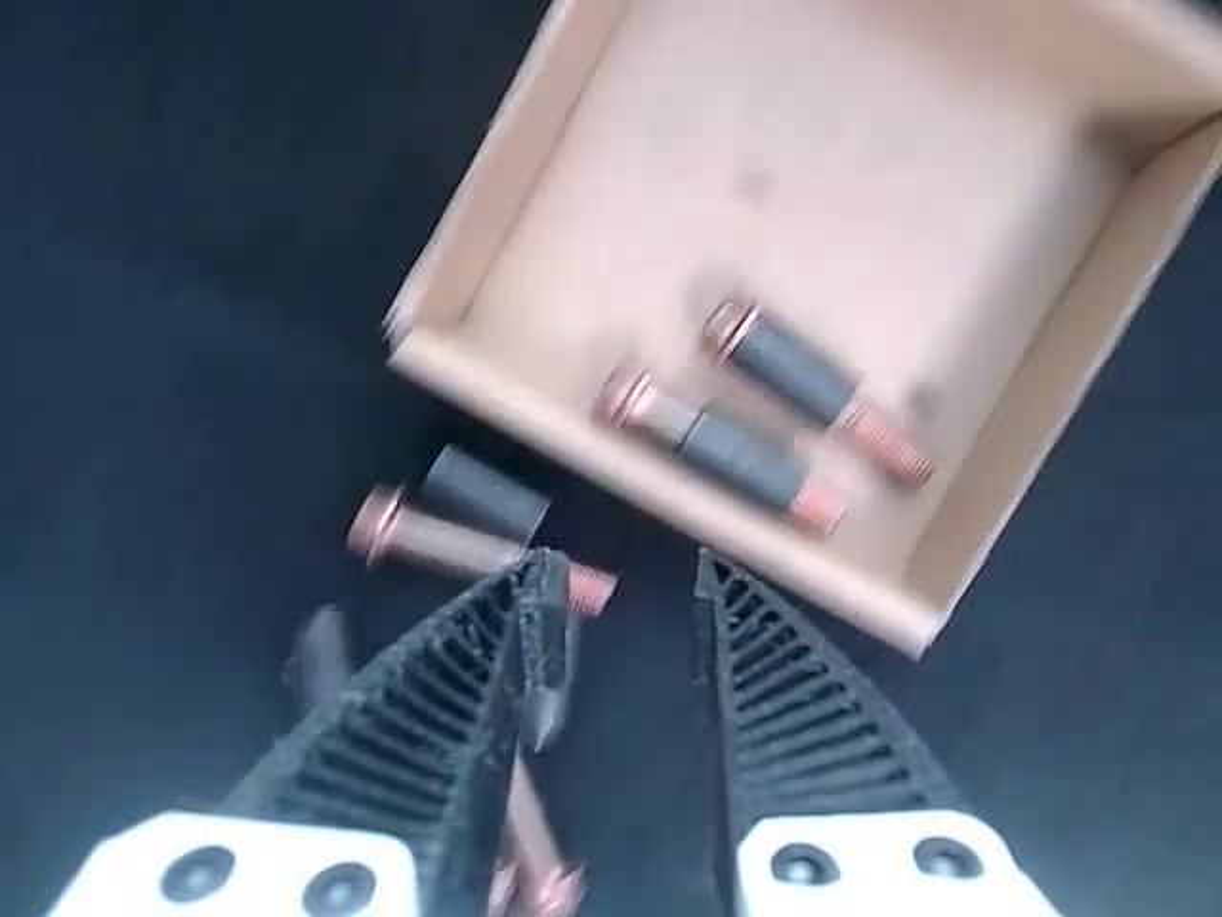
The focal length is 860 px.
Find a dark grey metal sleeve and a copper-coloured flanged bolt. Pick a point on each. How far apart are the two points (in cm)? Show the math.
Dark grey metal sleeve: pixel (728, 449), depth ~ 24.3 cm
Copper-coloured flanged bolt: pixel (745, 339), depth ~ 24.6 cm
Offset in the image plane ~ 3.2 cm
Depth offset = 24.6 - 24.3 = 0.3 cm
Distance = sqrt(offset in the image plane**2 + depth offset**2) = sqrt(3.2**2 + 0.3**2) = 3.2 cm
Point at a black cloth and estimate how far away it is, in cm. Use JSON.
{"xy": [231, 172], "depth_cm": 27.4}
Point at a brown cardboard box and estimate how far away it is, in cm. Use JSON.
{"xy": [957, 186], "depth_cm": 25.4}
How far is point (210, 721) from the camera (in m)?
0.275
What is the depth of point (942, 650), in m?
0.259
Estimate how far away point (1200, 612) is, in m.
0.253
